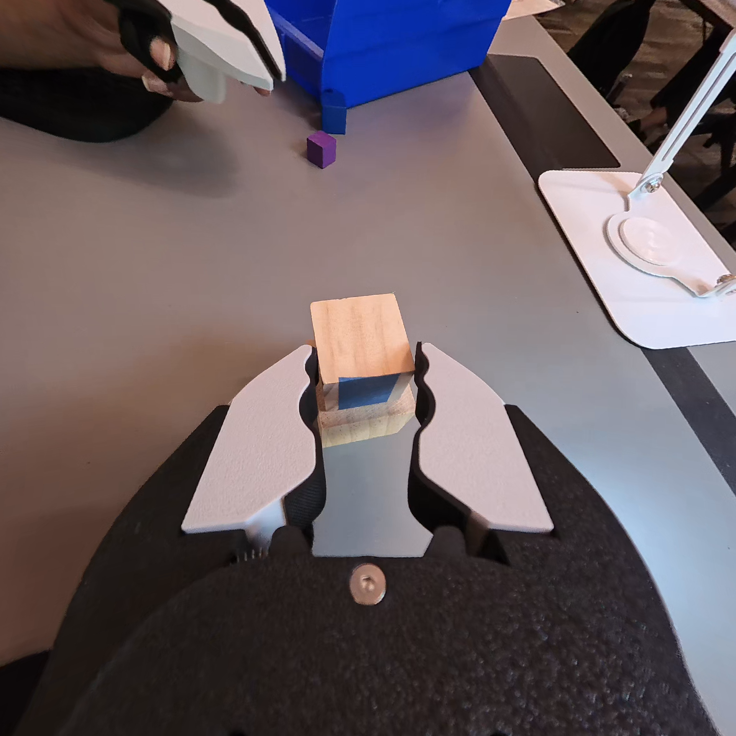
[request] ok so the purple cube seen at (321, 150) and the point at (681, 623), which one is further away from the camera in this shot
Tell me briefly.
[reply] The more distant is the purple cube seen at (321, 150).
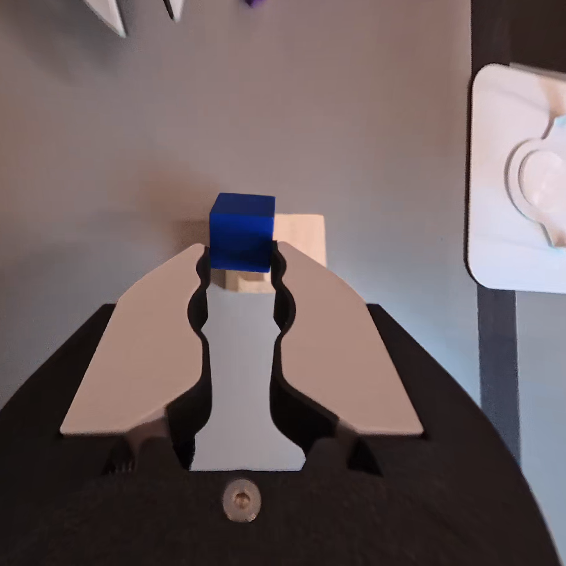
[request] ok so the blue cube seen at (242, 231) and the point at (176, 236), which one is further away from the camera in this shot
Tell me briefly.
[reply] The more distant is the point at (176, 236).
